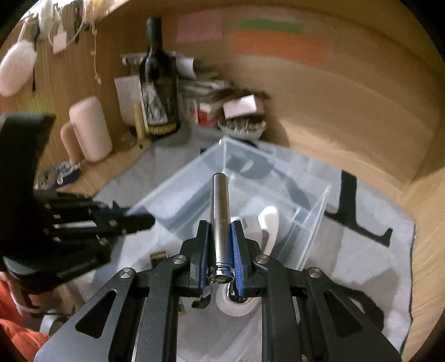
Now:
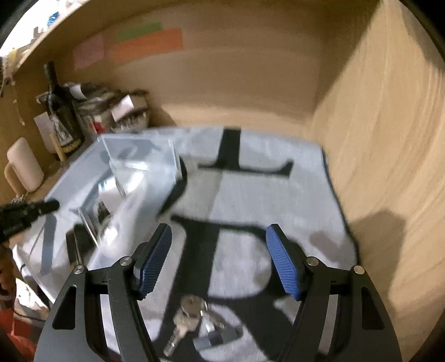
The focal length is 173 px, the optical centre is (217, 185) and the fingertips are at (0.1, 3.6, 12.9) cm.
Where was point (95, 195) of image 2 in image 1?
[198, 211]
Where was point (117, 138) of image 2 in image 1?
[241, 146]
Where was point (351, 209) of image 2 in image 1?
[418, 291]
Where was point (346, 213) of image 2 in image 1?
[413, 292]
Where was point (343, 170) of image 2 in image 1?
[423, 255]
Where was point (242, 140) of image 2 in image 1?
[358, 193]
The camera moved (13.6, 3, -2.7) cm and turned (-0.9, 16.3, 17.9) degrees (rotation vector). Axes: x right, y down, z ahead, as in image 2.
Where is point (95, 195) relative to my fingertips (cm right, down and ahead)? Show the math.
In image 1: (198, 211)
Lens distortion: too large to triangulate
Estimated depth ≈ 25.7 cm
Right of the camera ≈ -22.3 cm
Down from the camera ≈ 2.0 cm
Offset = (right, down, depth) - fingertips = (-22.3, 2.0, 25.7) - (0.1, 3.6, 12.9) = (-22.4, -1.6, 12.8) cm
If I closed now, would that point be between the fingertips? no
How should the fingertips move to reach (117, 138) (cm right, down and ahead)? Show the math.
In image 1: (241, 146)
Lens distortion: too large to triangulate
Estimated depth ≈ 25.4 cm
Right of the camera ≈ -17.2 cm
Down from the camera ≈ -8.0 cm
Offset = (right, down, depth) - fingertips = (-17.2, -8.0, 25.4) - (0.1, 3.6, 12.9) = (-17.3, -11.6, 12.5) cm
If I closed now, would that point be between the fingertips? no
